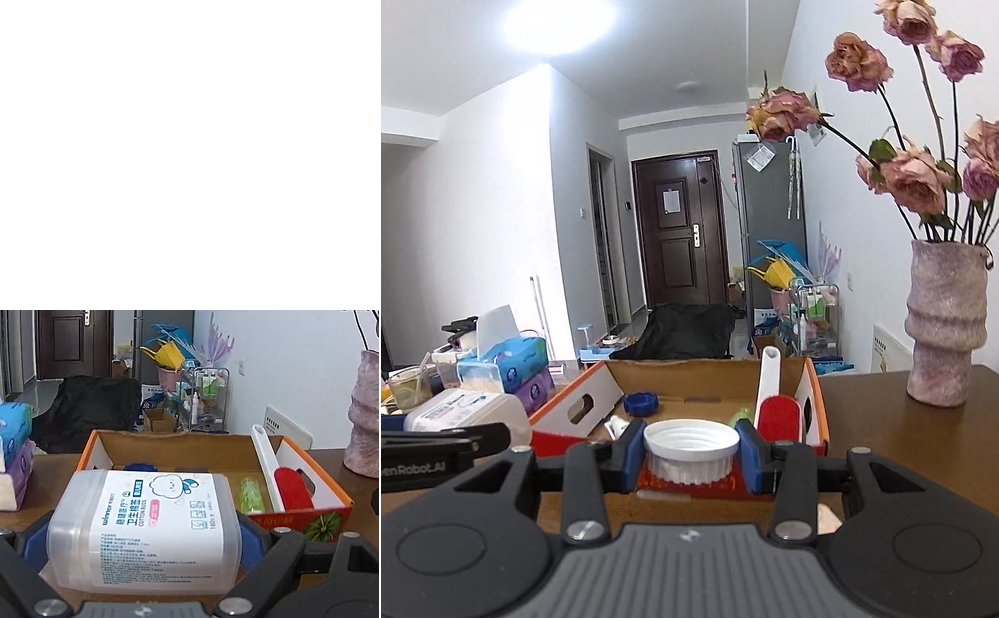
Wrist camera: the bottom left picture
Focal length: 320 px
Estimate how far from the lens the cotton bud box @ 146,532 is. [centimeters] 11.6
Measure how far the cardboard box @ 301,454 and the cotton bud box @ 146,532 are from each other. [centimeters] 41.1
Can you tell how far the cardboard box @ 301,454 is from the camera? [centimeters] 47.8
